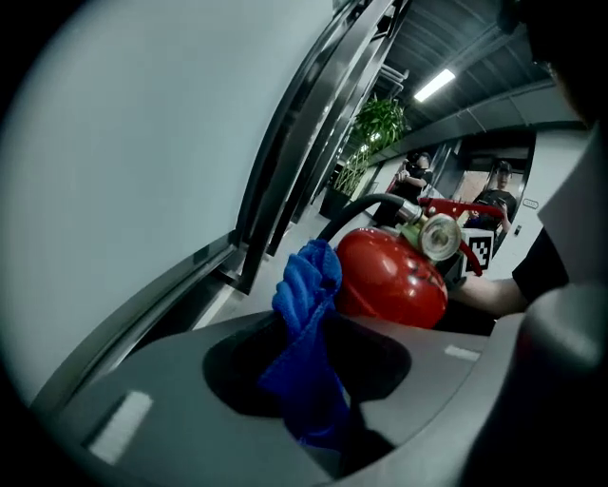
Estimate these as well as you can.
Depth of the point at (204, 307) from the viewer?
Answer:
33.1 cm
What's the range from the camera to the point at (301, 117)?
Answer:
20.9 cm
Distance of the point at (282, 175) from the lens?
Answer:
25.8 cm
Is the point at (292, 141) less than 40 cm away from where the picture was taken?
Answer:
Yep
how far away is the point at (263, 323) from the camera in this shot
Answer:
7.0 cm
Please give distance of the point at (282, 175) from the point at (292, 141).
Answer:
6.6 cm
